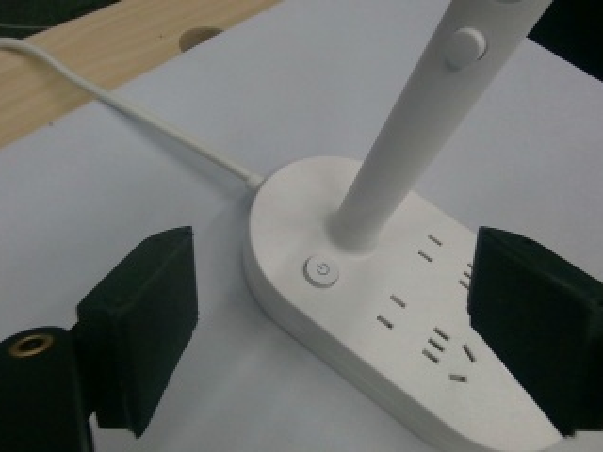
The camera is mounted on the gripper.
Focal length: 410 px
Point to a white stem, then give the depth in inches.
(423, 121), 5.1 inches
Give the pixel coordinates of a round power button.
(321, 272)
